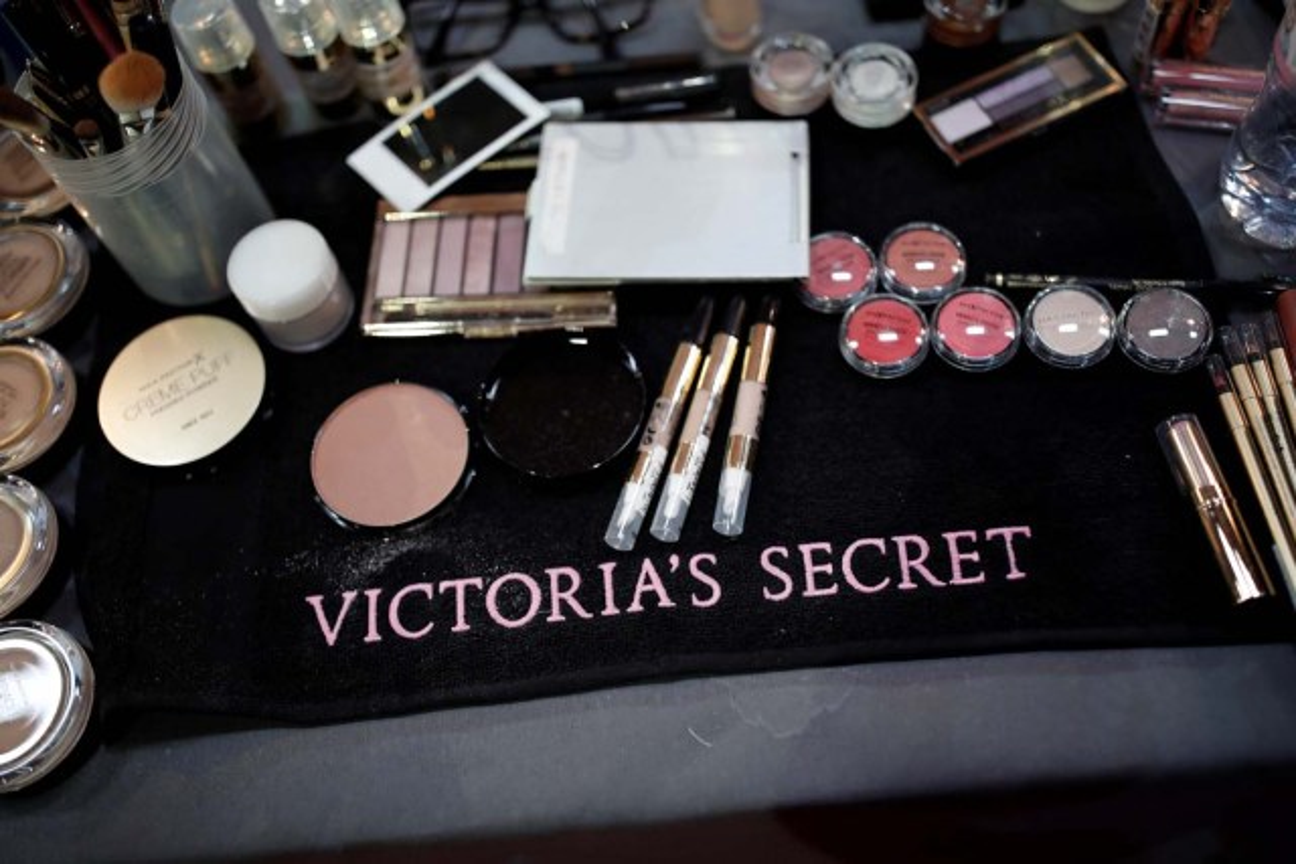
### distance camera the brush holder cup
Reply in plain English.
The depth of the brush holder cup is 77.5 cm.

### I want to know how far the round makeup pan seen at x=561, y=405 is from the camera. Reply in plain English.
The z-distance from the camera to the round makeup pan seen at x=561, y=405 is 78.9 cm.

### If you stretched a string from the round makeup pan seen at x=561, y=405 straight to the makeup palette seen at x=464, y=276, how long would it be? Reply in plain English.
The estimated distance from the makeup palette seen at x=464, y=276 to the round makeup pan seen at x=561, y=405 is 8.4 cm.

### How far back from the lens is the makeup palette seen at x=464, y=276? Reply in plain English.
The makeup palette seen at x=464, y=276 is at a depth of 82.1 cm.

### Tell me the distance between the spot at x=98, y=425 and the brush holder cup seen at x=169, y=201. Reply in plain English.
Measured in 3D, the distance from the spot at x=98, y=425 to the brush holder cup seen at x=169, y=201 is 11.1 cm.

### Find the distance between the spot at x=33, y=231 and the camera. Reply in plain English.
The picture puts the spot at x=33, y=231 at a depth of 83.8 cm.

